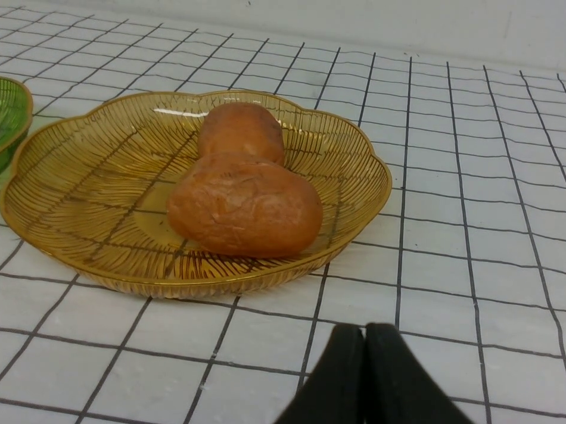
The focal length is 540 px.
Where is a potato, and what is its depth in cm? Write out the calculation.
Position in the image: (243, 206)
Edges: (173, 189), (320, 226)
Apparent span = √((320 − 173)² + (226 − 189)²) = 152 px
Actual span ≈ 9.2 cm
Distance from the camera = focal length × actual span ÷ apparent span = 540 × 9.2 ÷ 152 = 32.7 cm
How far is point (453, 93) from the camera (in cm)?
63.5
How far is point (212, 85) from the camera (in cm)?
58.6
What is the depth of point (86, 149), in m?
0.411
